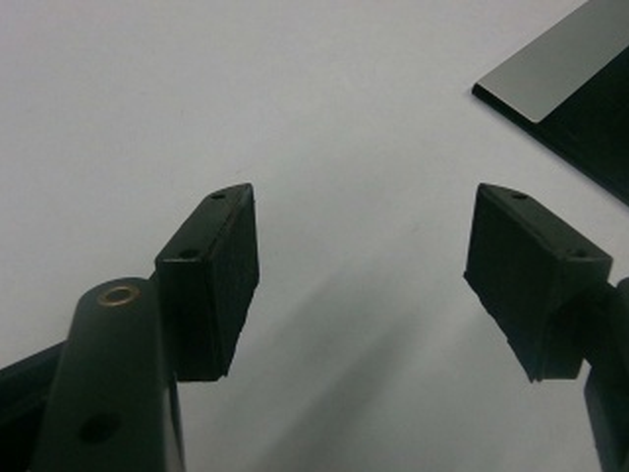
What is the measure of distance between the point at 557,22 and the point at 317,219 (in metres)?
0.16

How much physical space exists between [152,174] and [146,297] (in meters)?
0.09

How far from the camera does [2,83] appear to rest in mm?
180

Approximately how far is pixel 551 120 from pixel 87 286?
176 millimetres

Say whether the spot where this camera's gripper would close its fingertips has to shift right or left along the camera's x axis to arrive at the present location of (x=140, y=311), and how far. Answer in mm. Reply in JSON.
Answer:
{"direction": "left", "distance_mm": 39}

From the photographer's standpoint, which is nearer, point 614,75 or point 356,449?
point 356,449

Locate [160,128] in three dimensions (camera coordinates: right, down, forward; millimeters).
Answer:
(-59, -41, 166)

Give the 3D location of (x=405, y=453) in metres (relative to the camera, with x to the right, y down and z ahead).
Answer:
(0.024, 0.057, 0.110)

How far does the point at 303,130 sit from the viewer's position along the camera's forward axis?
164 millimetres

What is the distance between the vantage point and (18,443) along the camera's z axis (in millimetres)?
63

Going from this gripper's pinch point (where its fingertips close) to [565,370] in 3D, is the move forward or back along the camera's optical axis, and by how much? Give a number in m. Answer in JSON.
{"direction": "back", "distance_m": 0.029}

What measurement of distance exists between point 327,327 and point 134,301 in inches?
2.56

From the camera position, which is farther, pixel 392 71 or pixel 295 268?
pixel 392 71

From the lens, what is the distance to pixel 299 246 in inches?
5.51

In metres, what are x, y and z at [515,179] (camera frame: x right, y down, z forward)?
(0.073, -0.020, 0.151)

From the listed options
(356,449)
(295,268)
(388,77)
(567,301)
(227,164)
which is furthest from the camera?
(388,77)

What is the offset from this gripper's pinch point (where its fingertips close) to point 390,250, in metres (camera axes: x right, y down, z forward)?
(0.014, 0.009, 0.031)

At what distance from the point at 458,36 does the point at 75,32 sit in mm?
172

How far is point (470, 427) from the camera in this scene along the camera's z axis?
4.40 inches

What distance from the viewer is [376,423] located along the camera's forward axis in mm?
113

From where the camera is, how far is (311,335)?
12.5 cm

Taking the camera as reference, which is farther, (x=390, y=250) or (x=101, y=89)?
(x=101, y=89)

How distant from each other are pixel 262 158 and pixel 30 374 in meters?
0.11

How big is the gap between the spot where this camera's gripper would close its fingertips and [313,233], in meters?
0.04

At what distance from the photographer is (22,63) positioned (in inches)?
7.29

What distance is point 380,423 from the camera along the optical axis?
0.371 ft

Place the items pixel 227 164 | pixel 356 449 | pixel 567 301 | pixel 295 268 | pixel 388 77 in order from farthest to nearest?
pixel 388 77 → pixel 227 164 → pixel 295 268 → pixel 356 449 → pixel 567 301
